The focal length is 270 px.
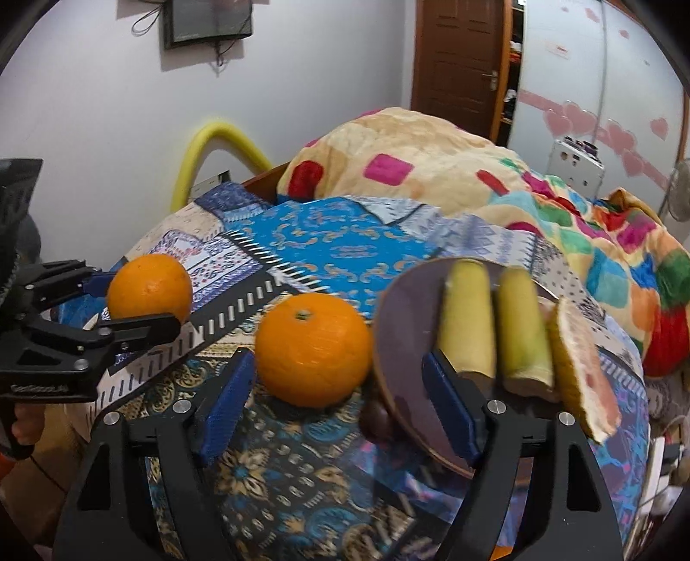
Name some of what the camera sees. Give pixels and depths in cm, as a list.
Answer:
- plate (405, 345): 16.9 cm

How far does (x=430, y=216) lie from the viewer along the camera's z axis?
0.409 m

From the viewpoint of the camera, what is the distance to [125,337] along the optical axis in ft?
0.331

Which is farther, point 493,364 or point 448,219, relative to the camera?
point 448,219

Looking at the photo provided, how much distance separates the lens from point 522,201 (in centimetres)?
37.3

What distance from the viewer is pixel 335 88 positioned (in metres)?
1.421

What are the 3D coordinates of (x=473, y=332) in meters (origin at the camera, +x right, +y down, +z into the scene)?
(0.082, 0.028, 0.145)

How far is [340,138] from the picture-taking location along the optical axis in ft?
1.979

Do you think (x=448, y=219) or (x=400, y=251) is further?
(x=448, y=219)

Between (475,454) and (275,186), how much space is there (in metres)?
0.709

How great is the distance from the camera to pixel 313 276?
0.754ft

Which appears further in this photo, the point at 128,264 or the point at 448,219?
the point at 448,219

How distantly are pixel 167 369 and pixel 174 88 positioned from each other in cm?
114.0

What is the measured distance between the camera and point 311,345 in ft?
0.408

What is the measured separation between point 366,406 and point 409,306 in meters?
0.082

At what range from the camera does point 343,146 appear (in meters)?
0.591

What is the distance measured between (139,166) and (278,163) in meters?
0.802

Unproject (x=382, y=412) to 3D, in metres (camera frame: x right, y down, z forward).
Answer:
(0.024, 0.068, 0.131)
